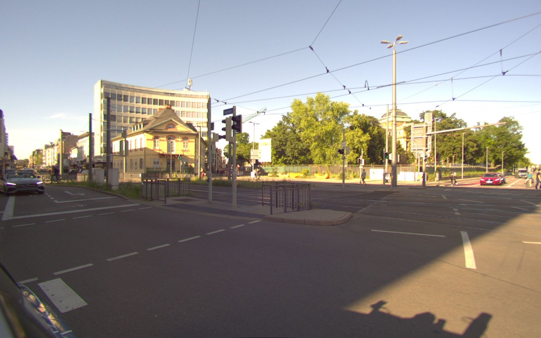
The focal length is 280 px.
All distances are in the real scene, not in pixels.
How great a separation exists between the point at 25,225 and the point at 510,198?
20134mm

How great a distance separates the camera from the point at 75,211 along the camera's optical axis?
9.28 m

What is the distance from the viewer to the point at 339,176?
49773mm

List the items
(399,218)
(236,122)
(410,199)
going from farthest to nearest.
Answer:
(410,199), (236,122), (399,218)

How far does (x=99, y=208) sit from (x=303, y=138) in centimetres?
6693

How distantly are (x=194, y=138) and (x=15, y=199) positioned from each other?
4709 cm

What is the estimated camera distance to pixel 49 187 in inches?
832

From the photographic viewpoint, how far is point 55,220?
784 centimetres

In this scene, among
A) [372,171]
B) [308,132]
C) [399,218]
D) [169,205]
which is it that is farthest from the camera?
[308,132]

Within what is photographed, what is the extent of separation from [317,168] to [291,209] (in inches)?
2116

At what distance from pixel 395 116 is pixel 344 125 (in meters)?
47.4

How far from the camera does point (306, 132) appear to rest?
71.3 meters

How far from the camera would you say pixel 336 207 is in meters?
10.6

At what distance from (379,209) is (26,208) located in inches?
496

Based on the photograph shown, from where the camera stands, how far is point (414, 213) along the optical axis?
9407mm

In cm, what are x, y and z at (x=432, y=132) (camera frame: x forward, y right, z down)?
(2711, 1608, -330)

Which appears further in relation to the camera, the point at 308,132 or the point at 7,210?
the point at 308,132

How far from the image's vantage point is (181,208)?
9.56m

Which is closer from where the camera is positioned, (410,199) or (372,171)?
(410,199)

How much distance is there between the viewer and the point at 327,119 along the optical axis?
74.1 metres

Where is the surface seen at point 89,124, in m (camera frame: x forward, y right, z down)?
(25.68, -16.19, -3.83)

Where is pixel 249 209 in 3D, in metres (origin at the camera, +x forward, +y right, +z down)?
(9.56, -0.56, 1.35)

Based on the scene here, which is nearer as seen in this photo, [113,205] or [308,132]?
[113,205]
